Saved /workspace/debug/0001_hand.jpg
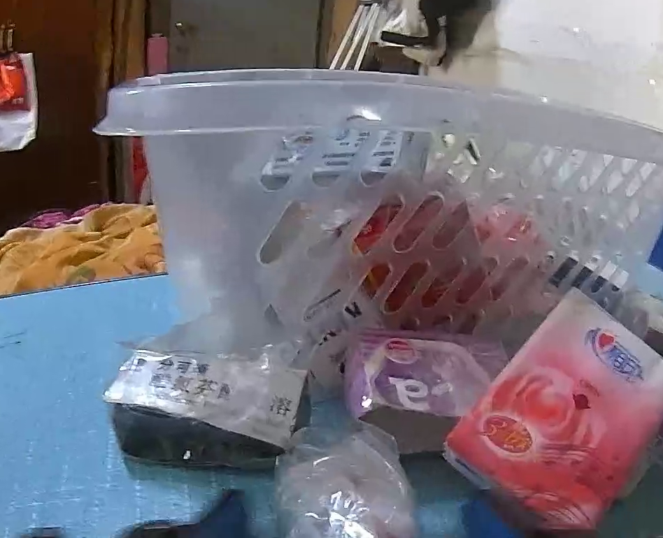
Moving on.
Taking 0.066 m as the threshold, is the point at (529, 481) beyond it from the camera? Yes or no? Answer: Yes.
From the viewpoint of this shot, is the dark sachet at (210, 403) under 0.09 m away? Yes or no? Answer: No.
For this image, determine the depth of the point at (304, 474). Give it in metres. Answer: 0.13 m.
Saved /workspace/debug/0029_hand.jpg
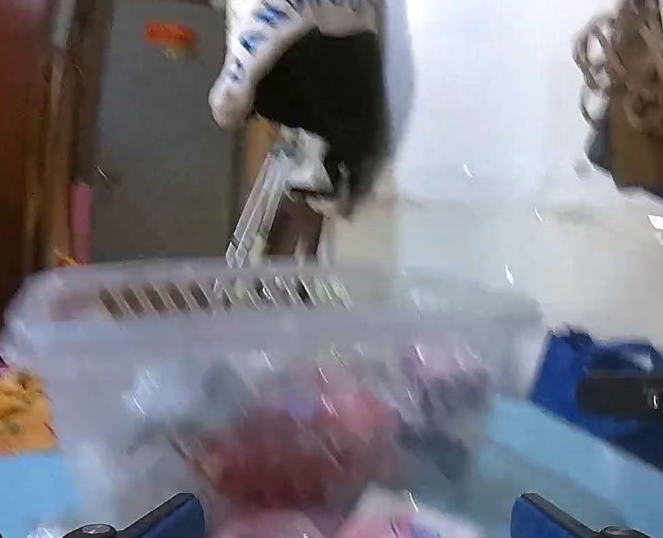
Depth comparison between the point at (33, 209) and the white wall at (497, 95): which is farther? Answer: The point at (33, 209).
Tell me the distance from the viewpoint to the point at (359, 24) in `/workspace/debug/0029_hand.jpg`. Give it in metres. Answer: 1.44 m.
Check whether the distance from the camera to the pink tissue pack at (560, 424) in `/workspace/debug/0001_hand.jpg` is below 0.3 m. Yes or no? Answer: Yes.
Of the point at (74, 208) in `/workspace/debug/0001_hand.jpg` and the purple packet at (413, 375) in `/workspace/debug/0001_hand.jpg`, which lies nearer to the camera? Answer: The purple packet at (413, 375) in `/workspace/debug/0001_hand.jpg`.
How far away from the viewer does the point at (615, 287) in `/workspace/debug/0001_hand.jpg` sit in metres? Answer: 0.24 m.
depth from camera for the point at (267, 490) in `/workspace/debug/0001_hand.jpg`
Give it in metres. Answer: 0.16 m.
